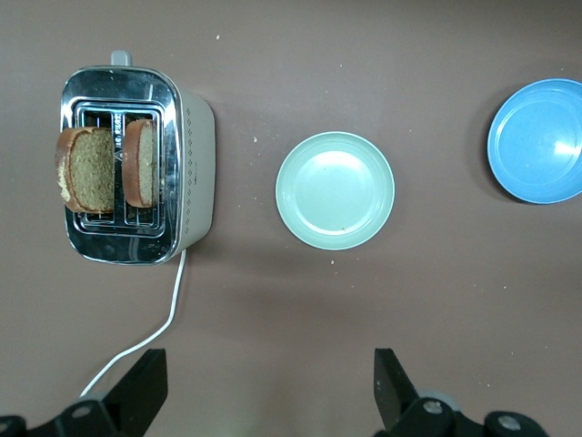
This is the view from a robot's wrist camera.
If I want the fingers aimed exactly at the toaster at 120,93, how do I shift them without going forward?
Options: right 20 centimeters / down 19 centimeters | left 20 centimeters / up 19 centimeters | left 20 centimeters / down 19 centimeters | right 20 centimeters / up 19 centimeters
left 20 centimeters / up 19 centimeters
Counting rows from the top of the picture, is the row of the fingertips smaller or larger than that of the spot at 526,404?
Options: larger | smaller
smaller
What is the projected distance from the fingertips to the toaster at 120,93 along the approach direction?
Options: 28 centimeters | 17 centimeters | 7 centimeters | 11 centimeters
28 centimeters
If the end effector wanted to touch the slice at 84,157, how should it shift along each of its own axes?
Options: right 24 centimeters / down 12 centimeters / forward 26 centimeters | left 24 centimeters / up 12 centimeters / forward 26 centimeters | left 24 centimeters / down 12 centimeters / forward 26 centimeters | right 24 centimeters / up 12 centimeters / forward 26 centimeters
left 24 centimeters / up 12 centimeters / forward 26 centimeters
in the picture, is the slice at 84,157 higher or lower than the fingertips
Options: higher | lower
higher
